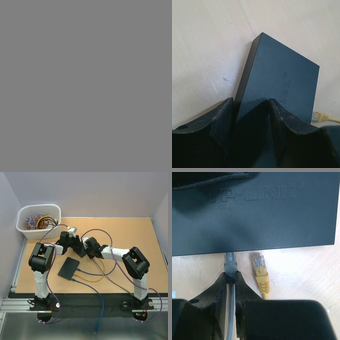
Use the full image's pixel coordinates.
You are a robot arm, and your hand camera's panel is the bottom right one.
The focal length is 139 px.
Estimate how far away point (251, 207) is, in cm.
12.4
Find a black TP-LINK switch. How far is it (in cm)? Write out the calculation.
Location: (246, 217)
Endpoints: (247, 179), (253, 250)
Size in pixels = √((253 − 247)² + (250 − 179)²) = 71 px
Actual size ≈ 6.2 cm
Depth = focal length × actual size ÷ size in pixels = 139 × 6.2 ÷ 71 = 12.1 cm
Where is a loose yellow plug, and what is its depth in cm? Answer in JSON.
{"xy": [260, 271], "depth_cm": 15.0}
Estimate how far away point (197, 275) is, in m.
0.156
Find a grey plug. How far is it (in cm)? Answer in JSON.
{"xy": [230, 261], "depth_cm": 14.0}
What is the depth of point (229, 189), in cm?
11.9
